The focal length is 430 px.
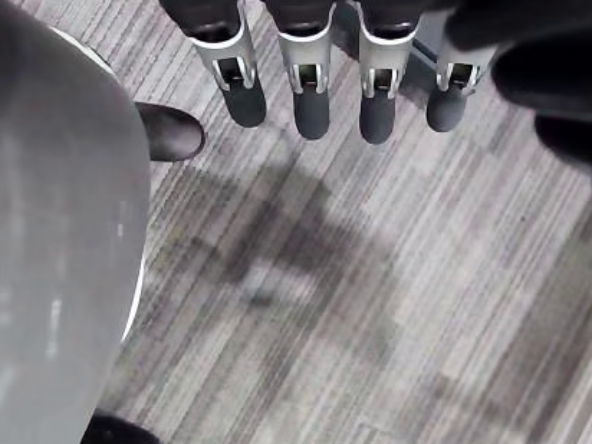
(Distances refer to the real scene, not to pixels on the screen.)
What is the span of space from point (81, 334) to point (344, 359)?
525 mm

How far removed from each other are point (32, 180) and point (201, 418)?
556 millimetres

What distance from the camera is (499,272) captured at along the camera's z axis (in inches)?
25.82

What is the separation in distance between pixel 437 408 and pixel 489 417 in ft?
0.32

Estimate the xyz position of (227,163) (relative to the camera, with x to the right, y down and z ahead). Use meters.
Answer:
(-0.086, -0.076, 0.594)

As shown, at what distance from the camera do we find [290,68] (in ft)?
0.49

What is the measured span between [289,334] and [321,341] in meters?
0.05

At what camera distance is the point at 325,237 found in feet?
2.02

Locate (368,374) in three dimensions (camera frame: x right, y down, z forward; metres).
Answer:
(0.108, 0.227, 0.636)

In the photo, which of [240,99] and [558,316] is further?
[558,316]

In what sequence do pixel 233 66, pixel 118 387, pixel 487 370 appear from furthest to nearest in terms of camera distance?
pixel 487 370 > pixel 118 387 > pixel 233 66

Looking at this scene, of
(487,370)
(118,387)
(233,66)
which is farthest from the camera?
(487,370)

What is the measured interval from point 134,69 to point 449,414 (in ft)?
2.16

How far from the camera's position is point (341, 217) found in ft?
2.03

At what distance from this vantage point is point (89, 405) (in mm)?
167

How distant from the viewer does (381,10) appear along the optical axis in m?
0.10

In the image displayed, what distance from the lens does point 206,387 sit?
1.989ft

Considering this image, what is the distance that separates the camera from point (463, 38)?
0.235 ft

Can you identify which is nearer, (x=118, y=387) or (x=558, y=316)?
(x=118, y=387)

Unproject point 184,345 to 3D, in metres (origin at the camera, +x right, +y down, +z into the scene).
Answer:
(-0.143, 0.163, 0.599)

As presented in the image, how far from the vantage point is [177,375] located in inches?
23.62

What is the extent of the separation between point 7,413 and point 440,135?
60.5 cm

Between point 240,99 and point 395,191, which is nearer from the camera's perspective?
point 240,99
